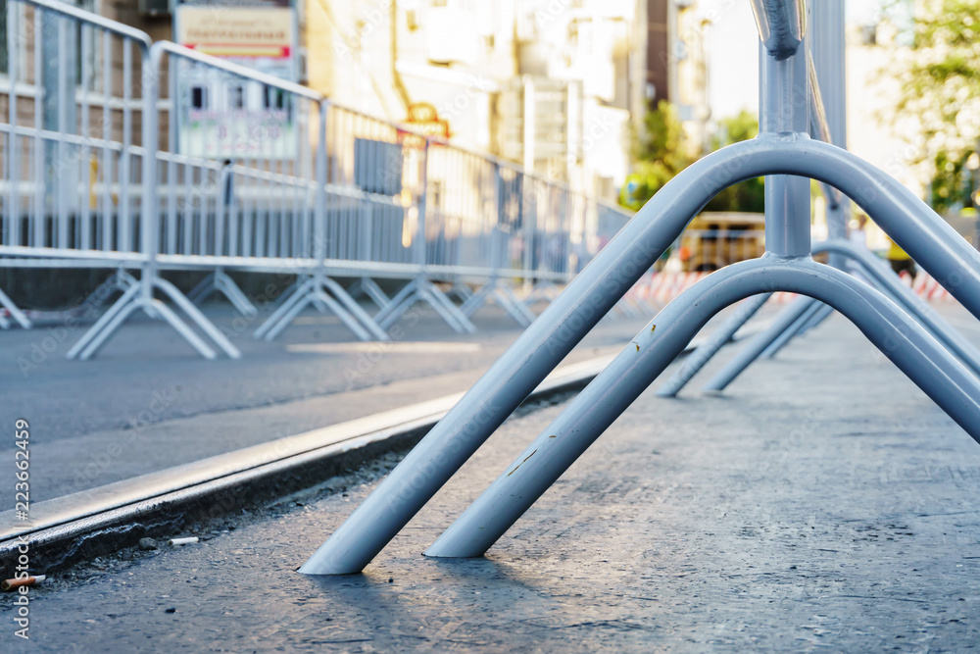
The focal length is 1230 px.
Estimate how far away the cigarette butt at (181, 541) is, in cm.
272.4
